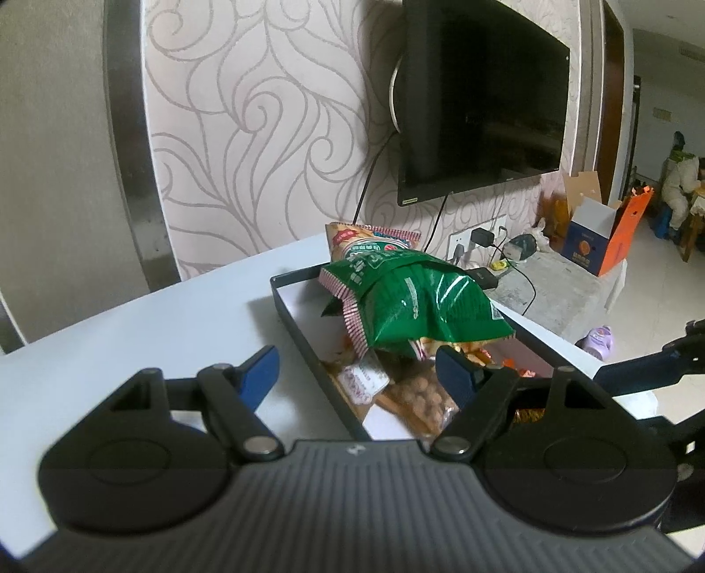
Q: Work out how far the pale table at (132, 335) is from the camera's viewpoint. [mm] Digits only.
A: 308
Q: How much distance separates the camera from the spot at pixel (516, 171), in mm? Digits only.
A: 914
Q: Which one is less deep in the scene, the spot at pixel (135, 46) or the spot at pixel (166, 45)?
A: spot at pixel (135, 46)
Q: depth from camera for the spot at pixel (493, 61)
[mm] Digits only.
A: 649
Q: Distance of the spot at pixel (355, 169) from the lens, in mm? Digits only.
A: 662
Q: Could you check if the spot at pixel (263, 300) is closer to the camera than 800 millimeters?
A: Yes.
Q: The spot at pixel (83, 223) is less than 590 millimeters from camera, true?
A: Yes.
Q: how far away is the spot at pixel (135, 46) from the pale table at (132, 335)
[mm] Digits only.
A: 375
